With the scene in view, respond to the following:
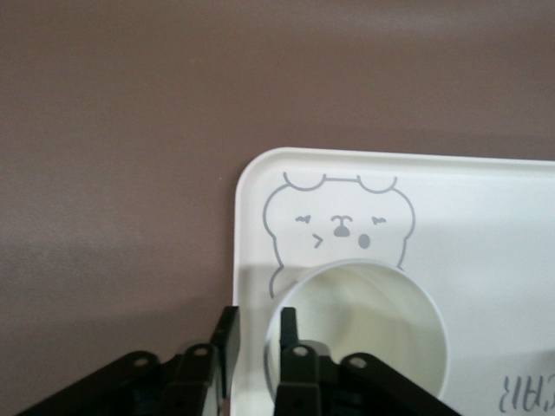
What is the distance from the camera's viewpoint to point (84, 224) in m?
0.204

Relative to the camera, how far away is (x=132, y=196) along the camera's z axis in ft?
0.686

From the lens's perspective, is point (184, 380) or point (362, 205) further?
point (362, 205)

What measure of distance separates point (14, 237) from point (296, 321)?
0.177 meters

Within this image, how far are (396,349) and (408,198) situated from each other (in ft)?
0.333

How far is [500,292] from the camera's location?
23.1cm

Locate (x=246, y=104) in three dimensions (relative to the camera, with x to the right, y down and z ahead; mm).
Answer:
(-22, -71, 223)

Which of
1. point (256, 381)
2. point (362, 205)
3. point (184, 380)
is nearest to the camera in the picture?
point (184, 380)

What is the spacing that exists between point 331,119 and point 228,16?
99 millimetres

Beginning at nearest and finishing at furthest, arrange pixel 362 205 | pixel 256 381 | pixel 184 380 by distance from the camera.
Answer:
pixel 184 380
pixel 256 381
pixel 362 205

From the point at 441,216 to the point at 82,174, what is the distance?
23.6 centimetres

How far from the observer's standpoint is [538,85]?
9.92 inches

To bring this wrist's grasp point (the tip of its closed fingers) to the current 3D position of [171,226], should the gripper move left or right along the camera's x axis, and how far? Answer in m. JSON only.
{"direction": "left", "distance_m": 0.058}

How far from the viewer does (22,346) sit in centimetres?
19.4

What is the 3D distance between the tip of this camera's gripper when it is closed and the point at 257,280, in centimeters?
4.9

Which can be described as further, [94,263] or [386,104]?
[386,104]

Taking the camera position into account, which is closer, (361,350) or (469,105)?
(361,350)

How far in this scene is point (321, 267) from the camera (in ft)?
0.652

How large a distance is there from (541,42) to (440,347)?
10.04 inches

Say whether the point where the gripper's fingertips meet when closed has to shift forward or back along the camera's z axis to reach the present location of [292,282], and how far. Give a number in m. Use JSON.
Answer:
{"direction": "forward", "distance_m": 0.048}

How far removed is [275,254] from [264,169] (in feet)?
0.179

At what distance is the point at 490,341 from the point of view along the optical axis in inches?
8.91

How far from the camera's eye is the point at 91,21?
21.6 centimetres

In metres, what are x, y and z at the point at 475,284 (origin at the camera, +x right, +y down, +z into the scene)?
(0.134, 0.050, 0.229)

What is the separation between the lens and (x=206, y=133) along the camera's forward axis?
8.60 inches

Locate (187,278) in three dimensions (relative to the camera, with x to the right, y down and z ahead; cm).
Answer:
(-5.7, 4.2, 20.9)

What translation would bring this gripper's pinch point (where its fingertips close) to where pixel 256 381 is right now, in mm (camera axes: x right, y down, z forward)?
(-4, 40, 37)
